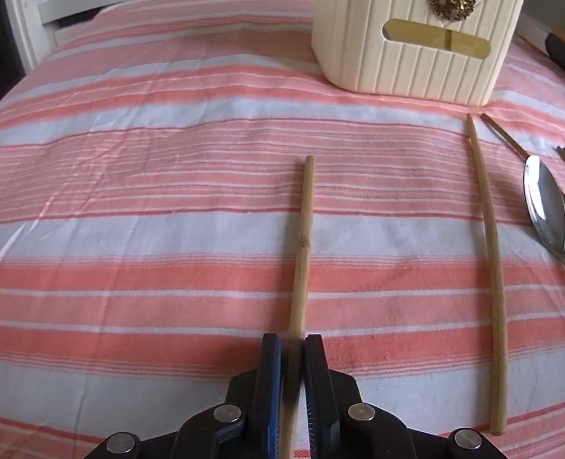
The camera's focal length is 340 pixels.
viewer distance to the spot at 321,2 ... 254 millimeters
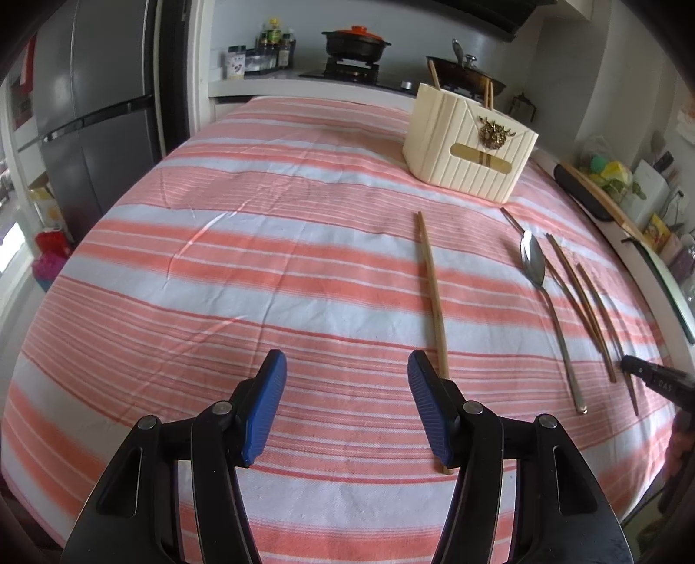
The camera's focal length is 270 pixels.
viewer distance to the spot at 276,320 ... 158 millimeters
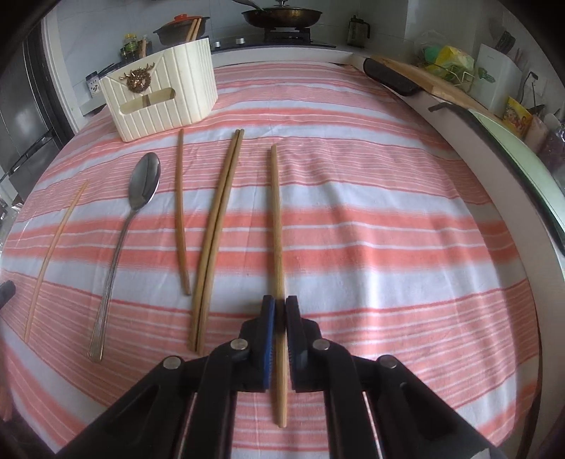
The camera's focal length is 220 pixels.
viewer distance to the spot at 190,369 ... 63 millimeters
